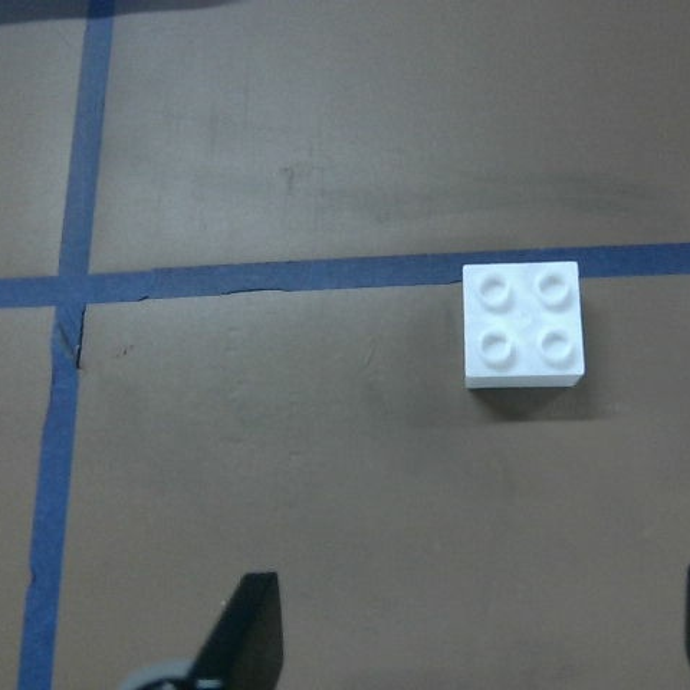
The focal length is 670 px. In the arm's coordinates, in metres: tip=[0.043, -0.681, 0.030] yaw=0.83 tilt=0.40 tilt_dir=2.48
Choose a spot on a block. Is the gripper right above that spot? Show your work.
Block: pixel (523, 327)
Where the gripper would land: (476, 579)
Gap right in the picture ≈ 0.015 m
Gap up in the picture ≈ 0.067 m
Picture right, in the arm's axes = (cos(yaw), sin(yaw)) = (cos(0.83), sin(0.83)) = (0.675, 0.738)
Picture up, in the arm's axes = (-sin(yaw), cos(yaw)) = (-0.738, 0.675)
Move = gap right × picture right + gap up × picture up = 0.015 × (0.675, 0.738) + 0.067 × (-0.738, 0.675) = (-0.039, 0.056) m
Target = tip + move = (0.043, -0.681) + (-0.039, 0.056) = (0.004, -0.625) m
Distance to move = √((-0.039)² + 0.056²) = 0.068 m
Lined up (within 0.02 m)? 0.068 ≥ 0.02, so no
